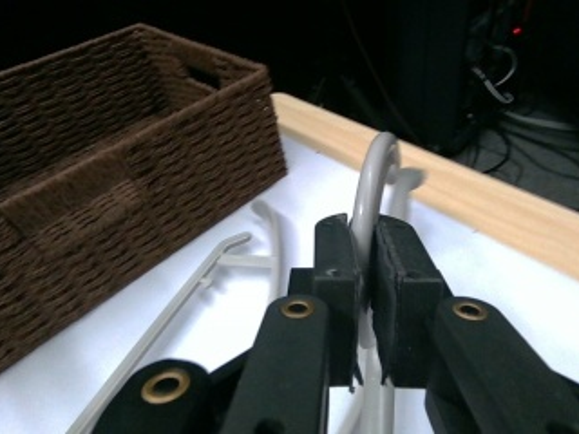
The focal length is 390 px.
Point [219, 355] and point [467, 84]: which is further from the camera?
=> Point [467, 84].
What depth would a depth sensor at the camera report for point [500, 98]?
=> 53.0in.
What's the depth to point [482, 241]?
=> 12.9in.
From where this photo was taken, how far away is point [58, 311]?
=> 12.9in.
